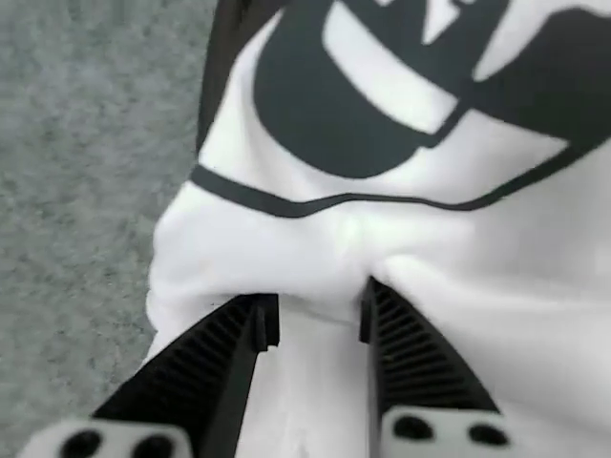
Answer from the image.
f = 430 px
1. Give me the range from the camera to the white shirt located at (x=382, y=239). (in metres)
Close to 0.13 m.
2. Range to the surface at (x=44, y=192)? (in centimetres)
Close to 15 cm.
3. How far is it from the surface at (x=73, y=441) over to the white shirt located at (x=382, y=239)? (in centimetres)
Roughly 9 cm in a straight line.
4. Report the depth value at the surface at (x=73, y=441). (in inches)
About 3 in from the camera.
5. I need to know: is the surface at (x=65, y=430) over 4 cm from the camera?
Yes.
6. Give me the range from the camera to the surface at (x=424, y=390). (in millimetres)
Looks like 86 mm.
